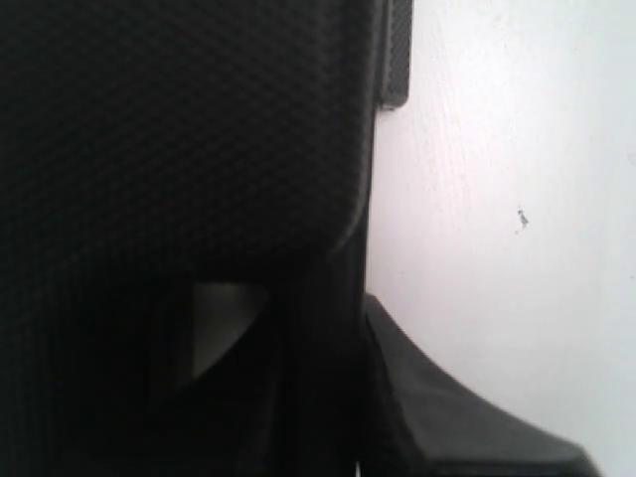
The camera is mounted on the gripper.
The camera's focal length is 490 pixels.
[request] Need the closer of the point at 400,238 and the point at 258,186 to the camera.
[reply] point at 258,186
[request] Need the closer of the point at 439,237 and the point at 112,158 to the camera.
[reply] point at 112,158
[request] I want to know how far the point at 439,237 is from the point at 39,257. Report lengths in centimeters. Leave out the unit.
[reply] 8.9
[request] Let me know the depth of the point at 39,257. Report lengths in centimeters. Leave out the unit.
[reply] 6.9
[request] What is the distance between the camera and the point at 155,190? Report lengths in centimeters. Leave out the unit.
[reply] 6.8
